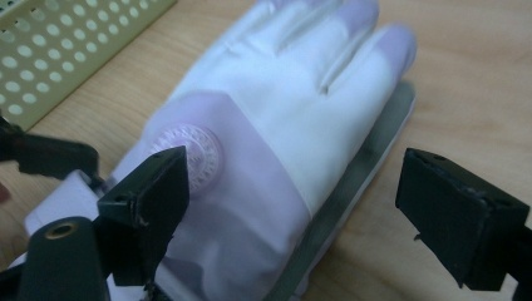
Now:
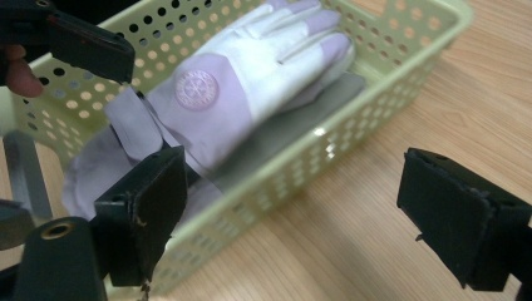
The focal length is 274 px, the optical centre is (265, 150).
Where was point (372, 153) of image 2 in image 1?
[146, 36]
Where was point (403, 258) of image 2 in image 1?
[156, 80]
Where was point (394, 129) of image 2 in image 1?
[162, 19]
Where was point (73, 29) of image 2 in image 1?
moved
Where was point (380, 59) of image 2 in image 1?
out of view
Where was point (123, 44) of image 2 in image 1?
moved
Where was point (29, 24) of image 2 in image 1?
out of view
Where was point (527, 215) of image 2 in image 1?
on the gripper
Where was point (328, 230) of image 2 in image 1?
[110, 85]
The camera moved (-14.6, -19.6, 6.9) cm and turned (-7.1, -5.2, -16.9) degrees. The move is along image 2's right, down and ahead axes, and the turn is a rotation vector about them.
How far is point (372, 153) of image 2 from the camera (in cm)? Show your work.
Match in image 1: (146, 36)
Lens distortion: small
With the camera's turn undone = (146, 36) rotated by (7.1, 5.2, 16.9) degrees = (211, -30)
Parallax in y = -30 − 153 = -183 px
Pixels from centre = -30 − 150 = -180 px
Depth = (focal length × move down − pixels from centre × move ahead) ÷ parallax = (274 × (-19.6) − (-180) × 6.9) ÷ (-183) = (-5370.4 − (-1242)) ÷ (-183) = -4128.4 ÷ (-183) = 22.6 cm
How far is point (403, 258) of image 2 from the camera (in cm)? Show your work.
Match in image 1: (156, 80)
Lens distortion: small
With the camera's turn undone = (156, 80) rotated by (7.1, 5.2, 16.9) degrees = (209, 19)
Parallax in y = 19 − 258 = -239 px
Pixels from centre = 19 − 150 = -131 px
Depth = (focal length × move down − pixels from centre × move ahead) ÷ parallax = (274 × (-19.6) − (-131) × 6.9) ÷ (-239) = (-5370.4 − (-903.9)) ÷ (-239) = -4466.5 ÷ (-239) = 18.7 cm
